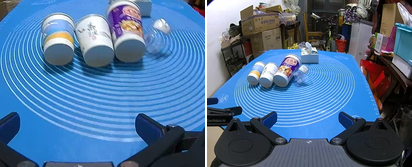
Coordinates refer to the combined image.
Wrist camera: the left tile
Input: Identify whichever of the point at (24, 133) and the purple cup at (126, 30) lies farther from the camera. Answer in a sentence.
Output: For the point at (24, 133) versus the purple cup at (126, 30), the deeper object is the purple cup at (126, 30).
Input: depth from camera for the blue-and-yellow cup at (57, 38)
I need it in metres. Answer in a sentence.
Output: The blue-and-yellow cup at (57, 38) has a depth from the camera of 0.263m.
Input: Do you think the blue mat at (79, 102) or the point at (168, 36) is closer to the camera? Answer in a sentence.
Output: Weighing the blue mat at (79, 102) against the point at (168, 36) for camera distance, the nearer is the blue mat at (79, 102).
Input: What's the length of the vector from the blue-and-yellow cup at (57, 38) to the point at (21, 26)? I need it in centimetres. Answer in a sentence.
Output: The blue-and-yellow cup at (57, 38) and the point at (21, 26) are 20.7cm apart.
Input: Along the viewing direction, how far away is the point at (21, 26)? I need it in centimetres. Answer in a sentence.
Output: Looking through the camera, the point at (21, 26) is about 39.9cm away.
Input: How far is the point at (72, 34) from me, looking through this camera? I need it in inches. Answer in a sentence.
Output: Seen from the camera, the point at (72, 34) lies at a depth of 11.5in.
